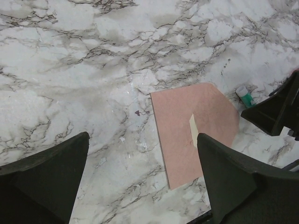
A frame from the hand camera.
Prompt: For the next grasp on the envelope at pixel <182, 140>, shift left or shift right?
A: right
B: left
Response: A

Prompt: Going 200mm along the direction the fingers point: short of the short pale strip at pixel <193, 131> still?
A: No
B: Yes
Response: A

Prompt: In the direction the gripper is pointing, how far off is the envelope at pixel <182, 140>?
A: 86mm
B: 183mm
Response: A

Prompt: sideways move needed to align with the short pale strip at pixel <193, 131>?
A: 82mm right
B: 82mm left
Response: A

